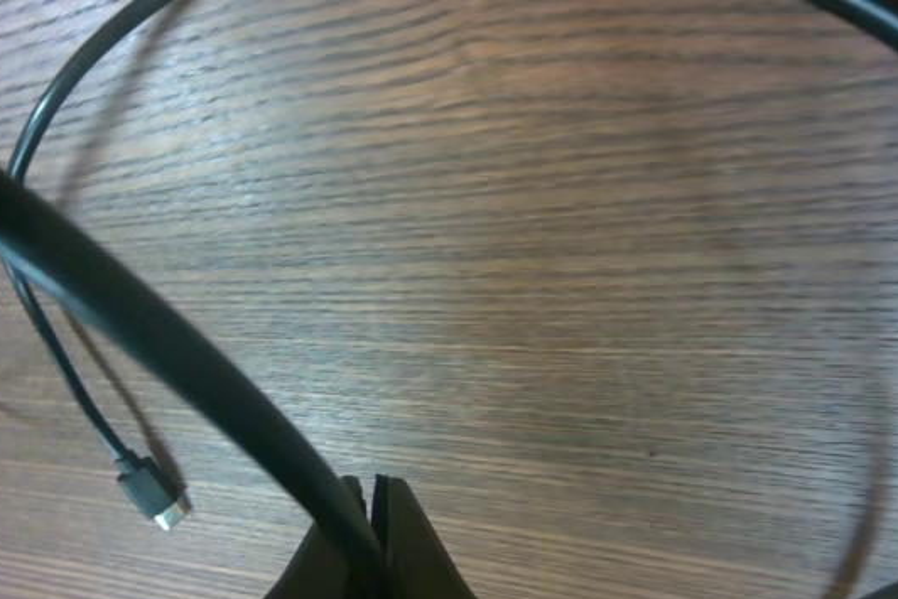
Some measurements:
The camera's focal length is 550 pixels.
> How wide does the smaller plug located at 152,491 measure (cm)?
1.2 cm
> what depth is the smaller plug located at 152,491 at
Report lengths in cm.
15.6 cm
